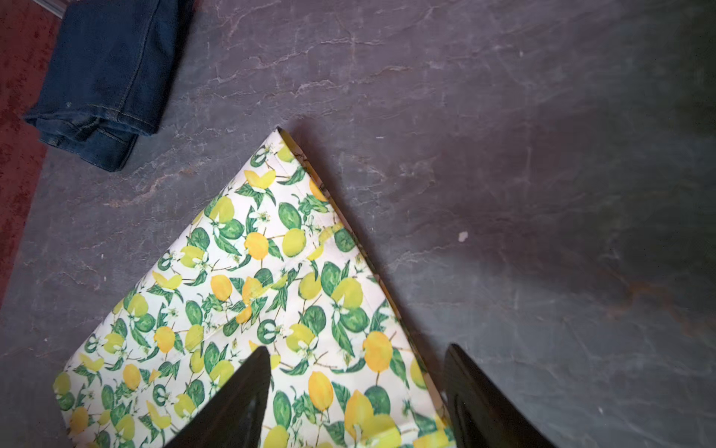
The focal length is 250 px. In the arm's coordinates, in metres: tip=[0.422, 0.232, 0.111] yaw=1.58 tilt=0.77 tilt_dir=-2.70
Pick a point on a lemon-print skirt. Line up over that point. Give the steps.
Lemon-print skirt: at (264, 276)
Spot straight below the gripper: (398, 323)
Error right in the image ≈ -0.117 m
Error up in the image ≈ 0.030 m
Image right, in the arm's axes = (cos(yaw), sin(yaw)) = (cos(1.58), sin(1.58)) = (-0.009, 1.000)
Image up, in the arm's axes = (-sin(yaw), cos(yaw)) = (-1.000, -0.009)
Move = error right × image right + error up × image up = -0.117 × (-0.009, 1.000) + 0.030 × (-1.000, -0.009) = (-0.029, -0.117) m
Goal = tip + move = (0.422, 0.232) + (-0.029, -0.117) = (0.393, 0.115) m
Distance to move = √((-0.029)² + (-0.117)²) = 0.121 m
Already lined up (within 0.02 m)? 0.121 ≥ 0.02, so no
